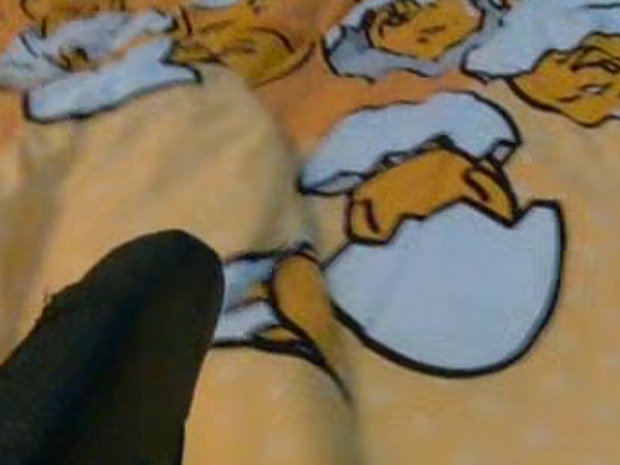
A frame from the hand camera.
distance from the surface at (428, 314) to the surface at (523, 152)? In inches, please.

5.5in

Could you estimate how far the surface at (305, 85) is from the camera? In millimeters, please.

590mm

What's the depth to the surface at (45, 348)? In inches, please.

2.9in

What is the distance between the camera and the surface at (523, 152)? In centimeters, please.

43.5cm

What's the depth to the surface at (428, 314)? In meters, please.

0.355m

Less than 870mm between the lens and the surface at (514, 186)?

yes

